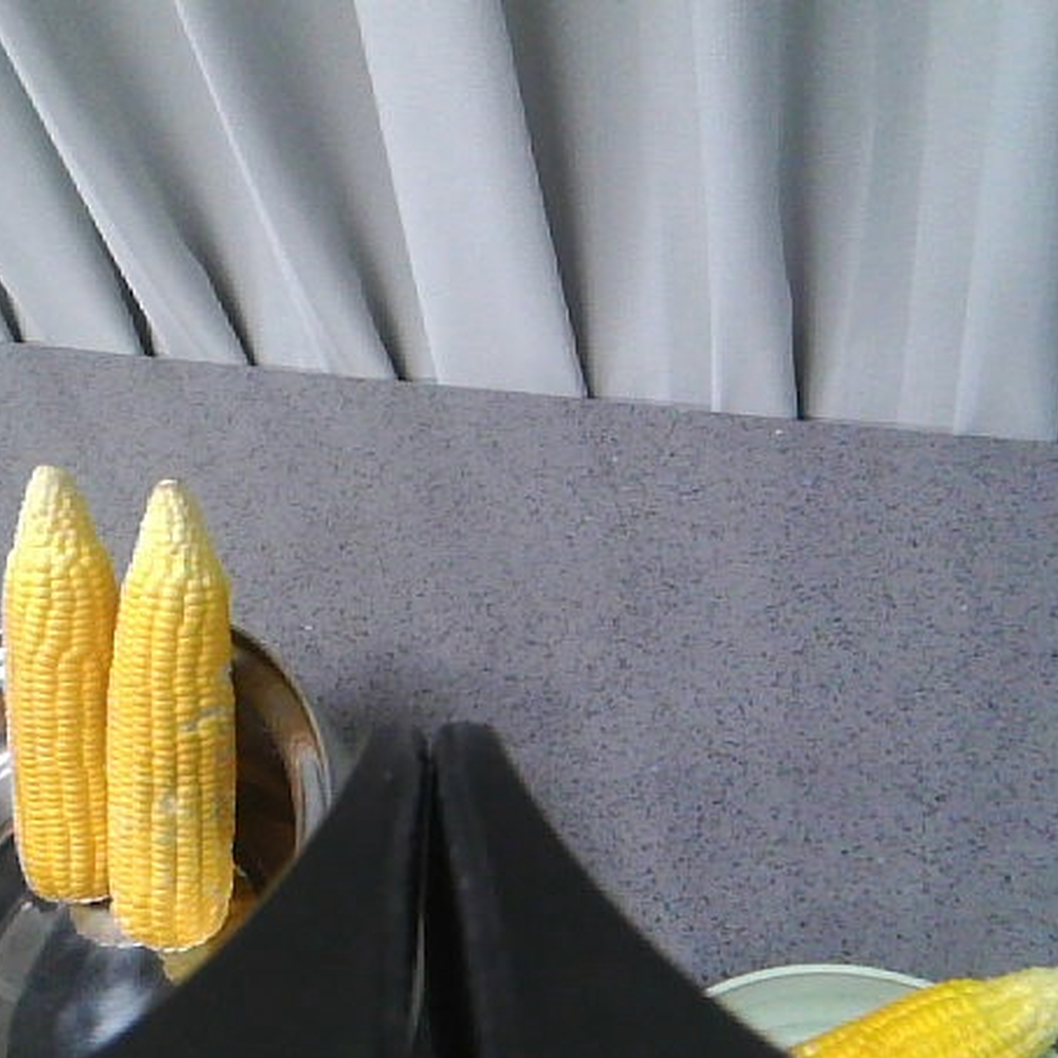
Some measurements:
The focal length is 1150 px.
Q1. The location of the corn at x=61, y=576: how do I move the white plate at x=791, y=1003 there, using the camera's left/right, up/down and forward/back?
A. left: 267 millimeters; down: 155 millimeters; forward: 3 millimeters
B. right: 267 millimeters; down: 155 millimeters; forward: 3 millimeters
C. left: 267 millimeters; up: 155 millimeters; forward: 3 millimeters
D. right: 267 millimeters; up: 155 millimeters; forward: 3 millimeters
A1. C

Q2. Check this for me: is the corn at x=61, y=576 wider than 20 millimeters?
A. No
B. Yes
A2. B

